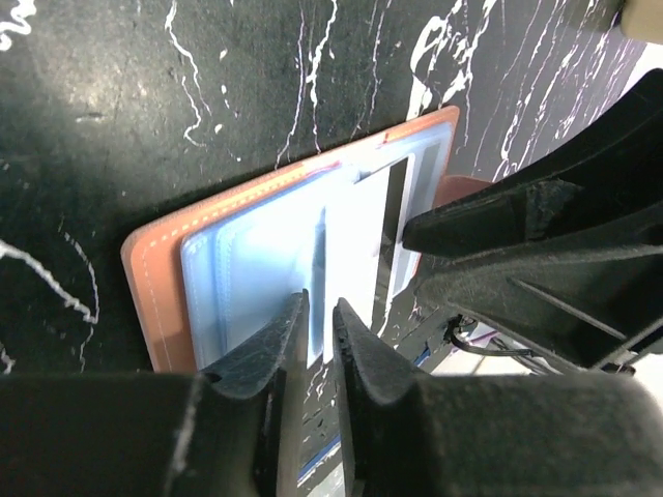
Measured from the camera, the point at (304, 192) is 126 millimeters away.
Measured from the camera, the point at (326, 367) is 225 millimeters away.
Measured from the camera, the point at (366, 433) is 49 millimeters away.
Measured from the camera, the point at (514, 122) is 263 millimeters away.
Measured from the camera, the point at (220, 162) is 104 millimeters away.
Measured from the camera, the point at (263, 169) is 116 millimeters away.
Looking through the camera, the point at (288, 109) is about 112 millimeters away.
